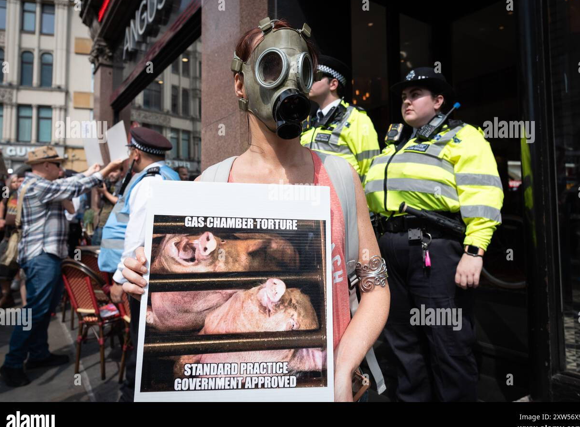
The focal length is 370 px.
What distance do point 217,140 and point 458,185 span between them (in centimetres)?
239

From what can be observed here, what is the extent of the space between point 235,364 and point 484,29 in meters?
7.46

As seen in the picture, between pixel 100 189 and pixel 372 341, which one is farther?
pixel 100 189

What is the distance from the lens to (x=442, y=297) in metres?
2.51

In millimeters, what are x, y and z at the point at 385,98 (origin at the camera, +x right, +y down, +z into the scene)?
(1519, -1824, 5852)

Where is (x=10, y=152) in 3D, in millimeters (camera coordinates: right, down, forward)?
(-21294, -4644, 28499)

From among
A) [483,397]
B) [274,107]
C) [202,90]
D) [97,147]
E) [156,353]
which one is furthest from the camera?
[97,147]

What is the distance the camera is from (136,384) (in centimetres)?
90

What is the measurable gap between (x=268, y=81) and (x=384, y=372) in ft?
10.7

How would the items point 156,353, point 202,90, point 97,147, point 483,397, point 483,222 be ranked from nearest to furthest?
point 156,353 → point 483,222 → point 483,397 → point 202,90 → point 97,147

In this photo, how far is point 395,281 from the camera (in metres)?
2.77

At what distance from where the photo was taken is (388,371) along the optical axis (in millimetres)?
3569

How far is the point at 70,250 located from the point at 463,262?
732cm

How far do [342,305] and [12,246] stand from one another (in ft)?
19.6

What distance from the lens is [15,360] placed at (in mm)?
4125

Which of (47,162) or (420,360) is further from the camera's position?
(47,162)

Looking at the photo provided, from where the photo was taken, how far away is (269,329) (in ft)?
3.15

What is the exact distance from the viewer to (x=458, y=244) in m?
2.58

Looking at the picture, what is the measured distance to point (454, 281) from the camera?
253cm

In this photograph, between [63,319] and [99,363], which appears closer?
[99,363]

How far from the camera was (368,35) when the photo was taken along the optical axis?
5.74 meters
